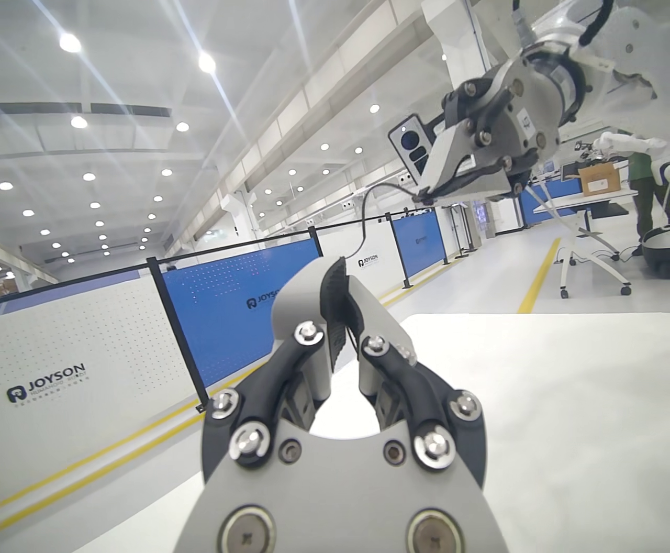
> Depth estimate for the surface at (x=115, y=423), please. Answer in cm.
145.8 centimeters
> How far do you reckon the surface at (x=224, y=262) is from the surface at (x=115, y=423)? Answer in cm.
126.1 centimeters
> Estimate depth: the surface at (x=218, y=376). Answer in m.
1.893 meters
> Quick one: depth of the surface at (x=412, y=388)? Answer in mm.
73 millimeters
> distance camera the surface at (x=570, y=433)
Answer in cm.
27.3 centimeters
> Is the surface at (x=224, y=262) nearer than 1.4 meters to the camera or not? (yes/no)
no
